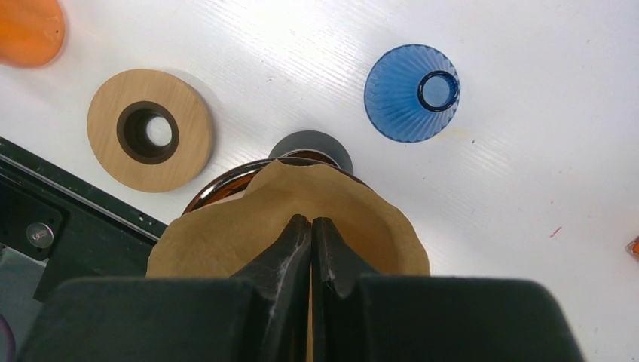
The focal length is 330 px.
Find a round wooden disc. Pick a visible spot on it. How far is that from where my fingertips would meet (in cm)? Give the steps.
Where the fingertips would meet: pixel (311, 219), depth ≈ 14.9 cm
Round wooden disc: pixel (142, 94), depth ≈ 30.6 cm
Forward = object depth − fingertip depth = 30.6 − 14.9 = 15.7 cm
Right of the fingertips ≈ -16.3 cm
Down from the fingertips ≈ -9.9 cm
Straight-line distance = √(forward² + right² + down²) = √(15.7² + (-16.3)² + (-9.9)²) = 24.7 cm
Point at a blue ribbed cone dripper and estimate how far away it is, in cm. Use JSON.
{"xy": [418, 90], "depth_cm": 24.8}
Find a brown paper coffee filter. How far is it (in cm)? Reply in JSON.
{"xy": [220, 235], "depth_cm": 13.2}
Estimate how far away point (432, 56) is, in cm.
30.6
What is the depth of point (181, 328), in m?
0.03
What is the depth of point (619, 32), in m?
0.31
